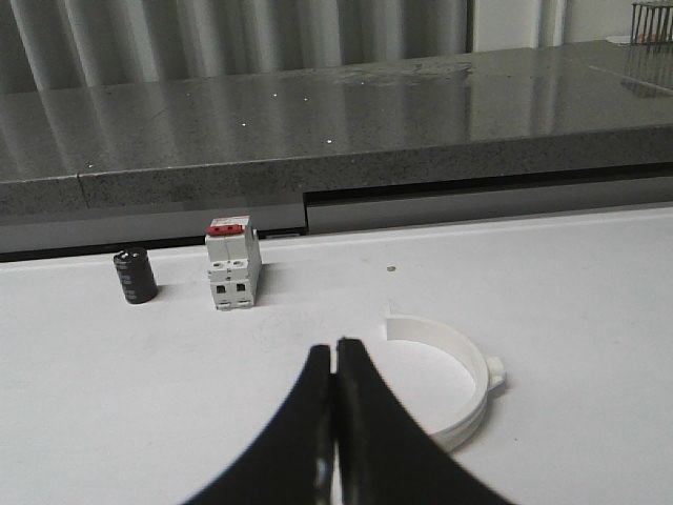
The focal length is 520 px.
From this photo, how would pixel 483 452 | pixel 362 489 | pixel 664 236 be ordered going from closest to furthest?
pixel 362 489 → pixel 483 452 → pixel 664 236

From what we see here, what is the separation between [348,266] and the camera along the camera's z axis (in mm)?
519

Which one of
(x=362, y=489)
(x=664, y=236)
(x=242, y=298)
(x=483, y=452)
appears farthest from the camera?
(x=664, y=236)

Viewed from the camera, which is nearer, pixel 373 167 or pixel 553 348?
pixel 553 348

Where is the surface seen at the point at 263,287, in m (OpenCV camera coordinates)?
(-0.067, 0.046, 0.499)

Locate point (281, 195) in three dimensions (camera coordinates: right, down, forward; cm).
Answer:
(-5.7, -4.9, 56.7)

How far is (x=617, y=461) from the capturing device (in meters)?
0.30

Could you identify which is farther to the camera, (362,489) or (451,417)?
(451,417)

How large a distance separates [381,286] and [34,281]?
1.216ft

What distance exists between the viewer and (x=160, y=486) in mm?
309

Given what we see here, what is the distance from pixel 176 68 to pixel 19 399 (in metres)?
0.80

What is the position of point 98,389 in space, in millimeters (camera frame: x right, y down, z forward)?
(-176, 112, 391)

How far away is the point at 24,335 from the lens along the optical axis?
46.7cm

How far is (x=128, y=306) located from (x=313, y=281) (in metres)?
0.18

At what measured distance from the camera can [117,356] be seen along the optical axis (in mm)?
426

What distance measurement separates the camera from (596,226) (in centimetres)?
54.9

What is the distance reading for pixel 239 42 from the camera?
3.384ft

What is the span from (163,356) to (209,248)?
0.321 feet

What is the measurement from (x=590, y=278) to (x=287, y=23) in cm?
76.9

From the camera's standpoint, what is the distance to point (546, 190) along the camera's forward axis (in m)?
0.57

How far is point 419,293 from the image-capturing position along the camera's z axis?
46.8 cm

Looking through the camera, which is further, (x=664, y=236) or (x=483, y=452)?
(x=664, y=236)

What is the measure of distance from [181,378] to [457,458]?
20.8cm
